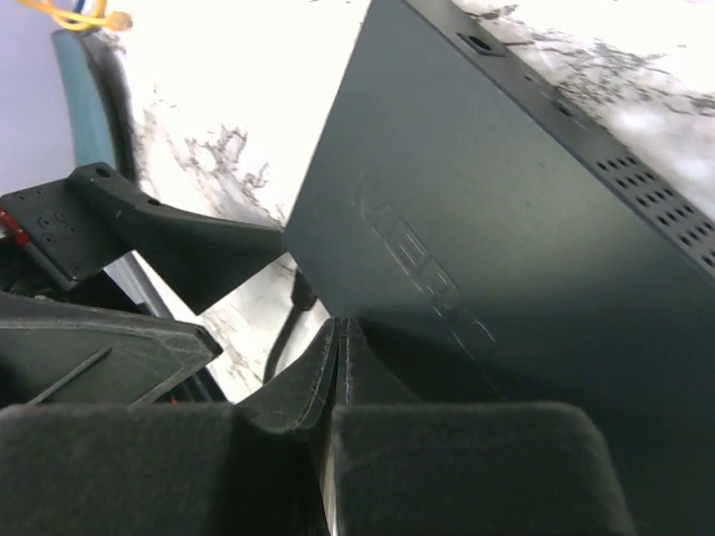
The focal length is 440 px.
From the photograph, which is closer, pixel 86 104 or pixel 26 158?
pixel 86 104

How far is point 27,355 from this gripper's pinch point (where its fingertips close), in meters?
0.111

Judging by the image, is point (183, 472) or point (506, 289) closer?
point (183, 472)

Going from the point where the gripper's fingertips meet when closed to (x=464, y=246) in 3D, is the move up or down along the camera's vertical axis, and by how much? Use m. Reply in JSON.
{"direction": "up", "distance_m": 0.026}

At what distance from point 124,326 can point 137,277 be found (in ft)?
1.334

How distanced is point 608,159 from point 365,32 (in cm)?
7.0

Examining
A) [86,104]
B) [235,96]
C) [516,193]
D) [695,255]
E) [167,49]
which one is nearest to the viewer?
[695,255]

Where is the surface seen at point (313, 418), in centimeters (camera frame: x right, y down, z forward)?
(-0.8, 2.4, 7.0)

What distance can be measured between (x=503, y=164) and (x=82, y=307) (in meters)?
0.143

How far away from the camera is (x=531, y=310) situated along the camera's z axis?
3.87 inches

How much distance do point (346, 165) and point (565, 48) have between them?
6.5cm

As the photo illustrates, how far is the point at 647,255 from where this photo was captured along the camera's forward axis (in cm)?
7.8

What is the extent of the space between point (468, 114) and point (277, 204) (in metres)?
0.142

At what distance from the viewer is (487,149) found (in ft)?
0.319

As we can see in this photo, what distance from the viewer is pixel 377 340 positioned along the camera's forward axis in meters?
0.144

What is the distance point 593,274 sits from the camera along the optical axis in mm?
86

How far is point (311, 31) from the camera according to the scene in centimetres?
17.3

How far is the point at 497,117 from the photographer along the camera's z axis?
3.69 inches

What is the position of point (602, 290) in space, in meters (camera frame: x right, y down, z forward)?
(0.047, 0.004, 0.085)

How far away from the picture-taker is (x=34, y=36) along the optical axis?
0.474 meters

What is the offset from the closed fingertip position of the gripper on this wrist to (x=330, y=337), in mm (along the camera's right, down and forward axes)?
(-2, -1, -29)

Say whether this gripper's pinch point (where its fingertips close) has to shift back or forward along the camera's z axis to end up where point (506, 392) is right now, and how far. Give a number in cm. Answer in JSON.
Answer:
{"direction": "back", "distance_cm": 4.0}

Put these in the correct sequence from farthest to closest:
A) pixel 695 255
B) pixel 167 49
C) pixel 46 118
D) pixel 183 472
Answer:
pixel 46 118
pixel 167 49
pixel 695 255
pixel 183 472

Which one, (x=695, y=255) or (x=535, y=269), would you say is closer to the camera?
(x=695, y=255)

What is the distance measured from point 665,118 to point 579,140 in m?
0.021

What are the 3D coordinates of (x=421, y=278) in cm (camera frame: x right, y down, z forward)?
(1.7, 0.2, 12.2)

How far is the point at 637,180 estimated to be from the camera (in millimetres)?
87
